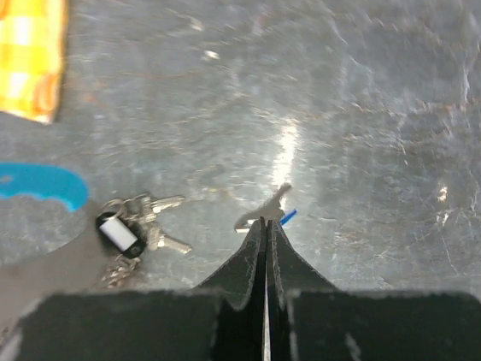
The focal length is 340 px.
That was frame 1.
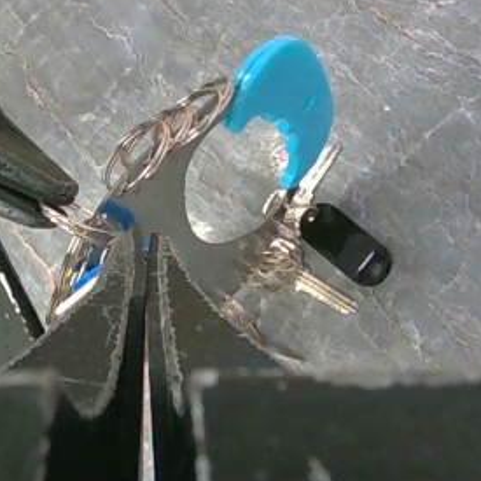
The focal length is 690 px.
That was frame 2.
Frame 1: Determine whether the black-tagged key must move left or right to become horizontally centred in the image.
Right
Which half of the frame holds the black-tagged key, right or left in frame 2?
Right
